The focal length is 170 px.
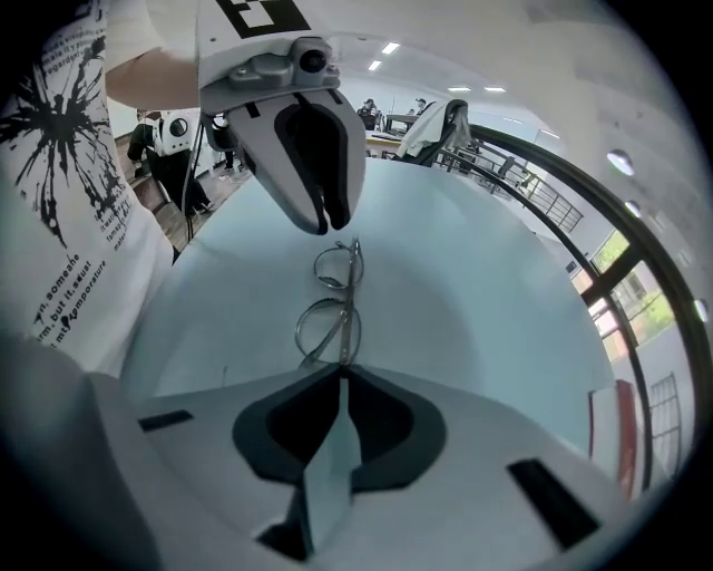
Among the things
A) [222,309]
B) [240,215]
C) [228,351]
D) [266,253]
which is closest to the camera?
[228,351]

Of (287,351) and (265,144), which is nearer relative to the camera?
(265,144)

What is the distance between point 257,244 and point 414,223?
0.24 meters

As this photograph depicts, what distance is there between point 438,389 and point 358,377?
87 mm

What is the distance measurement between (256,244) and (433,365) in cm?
23.8

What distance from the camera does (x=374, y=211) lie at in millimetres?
276

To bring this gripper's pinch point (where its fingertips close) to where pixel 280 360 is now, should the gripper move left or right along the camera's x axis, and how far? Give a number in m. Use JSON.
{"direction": "left", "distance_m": 0.047}

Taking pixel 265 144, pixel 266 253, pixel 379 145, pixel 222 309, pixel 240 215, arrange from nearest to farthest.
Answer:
1. pixel 265 144
2. pixel 222 309
3. pixel 266 253
4. pixel 240 215
5. pixel 379 145

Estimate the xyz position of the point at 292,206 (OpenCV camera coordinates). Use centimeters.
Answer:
(-3.6, -4.9, 9.9)

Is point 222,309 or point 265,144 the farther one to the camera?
point 222,309

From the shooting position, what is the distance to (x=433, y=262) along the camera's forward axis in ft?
0.68

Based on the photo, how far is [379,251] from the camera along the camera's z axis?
212 mm

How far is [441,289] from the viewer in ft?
0.59

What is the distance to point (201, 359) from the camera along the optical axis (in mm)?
112

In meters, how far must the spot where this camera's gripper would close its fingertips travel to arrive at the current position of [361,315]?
0.06

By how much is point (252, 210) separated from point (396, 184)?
33.5 cm

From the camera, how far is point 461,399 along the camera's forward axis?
0.12 metres

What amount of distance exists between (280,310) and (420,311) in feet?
0.45

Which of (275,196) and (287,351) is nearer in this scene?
(275,196)

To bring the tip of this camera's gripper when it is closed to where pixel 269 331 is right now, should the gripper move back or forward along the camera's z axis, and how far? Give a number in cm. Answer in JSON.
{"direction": "forward", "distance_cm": 3.0}

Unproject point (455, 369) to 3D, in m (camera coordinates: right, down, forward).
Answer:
(0.095, 0.077, 0.125)

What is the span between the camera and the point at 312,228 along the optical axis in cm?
11.0

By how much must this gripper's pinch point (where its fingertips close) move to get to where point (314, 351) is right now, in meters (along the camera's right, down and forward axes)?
(-0.020, 0.003, 0.023)

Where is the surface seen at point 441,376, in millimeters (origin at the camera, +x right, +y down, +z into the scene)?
(79, 79, 121)

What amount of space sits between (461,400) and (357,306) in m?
0.13

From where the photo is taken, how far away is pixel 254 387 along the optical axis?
0.12 meters

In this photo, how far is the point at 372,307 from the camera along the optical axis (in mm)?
160
